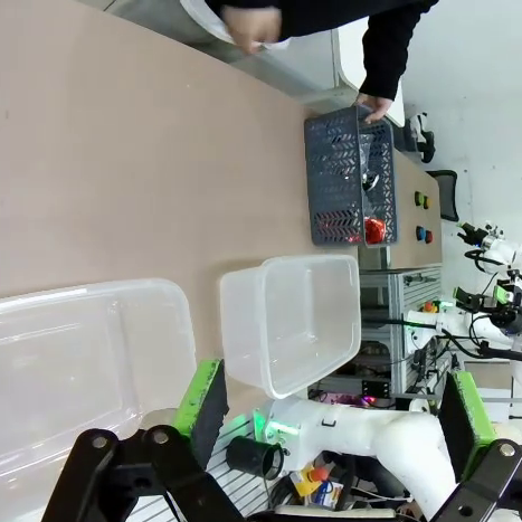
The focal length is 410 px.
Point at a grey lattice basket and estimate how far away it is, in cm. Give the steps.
Location: (340, 203)
Edge pixels: (347, 109), (354, 242)
Size in pixels = sqrt((354 - 347)^2 + (242 - 109)^2) = 133 px
Actual size: about 27.0 cm
Depth = focal length * actual size / size in pixels = 410 * 27.0 / 133 = 83.2 cm
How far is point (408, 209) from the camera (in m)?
2.01
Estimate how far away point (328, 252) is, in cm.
92.1
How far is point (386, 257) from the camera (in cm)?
187.6
